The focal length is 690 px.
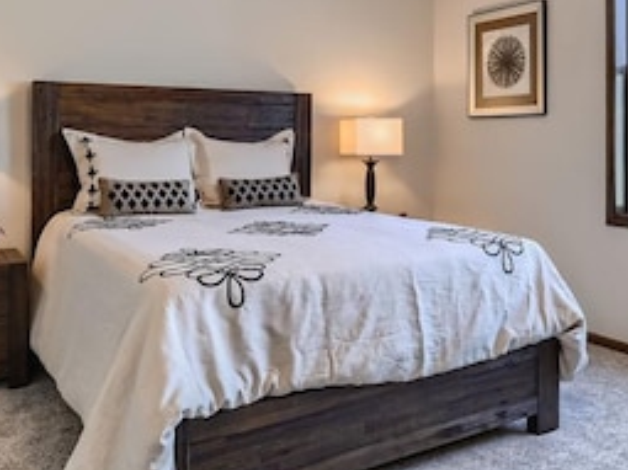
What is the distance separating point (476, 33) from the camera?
4.43 meters

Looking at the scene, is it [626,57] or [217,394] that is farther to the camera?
[626,57]

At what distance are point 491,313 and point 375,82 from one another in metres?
2.61

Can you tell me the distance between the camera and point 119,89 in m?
3.86

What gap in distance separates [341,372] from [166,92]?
235cm

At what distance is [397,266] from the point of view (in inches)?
90.7

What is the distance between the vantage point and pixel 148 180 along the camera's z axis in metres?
3.57

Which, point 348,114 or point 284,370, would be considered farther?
point 348,114

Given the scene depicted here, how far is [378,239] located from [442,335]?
45 centimetres

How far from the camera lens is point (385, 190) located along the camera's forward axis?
15.8ft

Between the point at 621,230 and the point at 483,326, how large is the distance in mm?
1580

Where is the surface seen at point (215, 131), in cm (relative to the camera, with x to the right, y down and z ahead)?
(-55, -62, 412)

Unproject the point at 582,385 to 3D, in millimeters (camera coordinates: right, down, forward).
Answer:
(1249, 683, 3141)

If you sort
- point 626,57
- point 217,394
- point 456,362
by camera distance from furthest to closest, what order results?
point 626,57
point 456,362
point 217,394

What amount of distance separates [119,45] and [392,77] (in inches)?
72.0

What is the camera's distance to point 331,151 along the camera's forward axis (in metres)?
4.60

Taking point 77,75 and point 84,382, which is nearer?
point 84,382

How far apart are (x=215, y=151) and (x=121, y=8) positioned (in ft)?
3.07

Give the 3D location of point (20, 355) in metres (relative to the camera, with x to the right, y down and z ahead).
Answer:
(-1.28, 0.52, 3.36)

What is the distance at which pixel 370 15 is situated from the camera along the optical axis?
459cm

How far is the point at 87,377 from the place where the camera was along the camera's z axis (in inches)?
97.5

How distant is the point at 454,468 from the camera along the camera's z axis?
7.93 feet

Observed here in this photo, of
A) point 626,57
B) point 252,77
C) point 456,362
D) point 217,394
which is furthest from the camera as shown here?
point 252,77
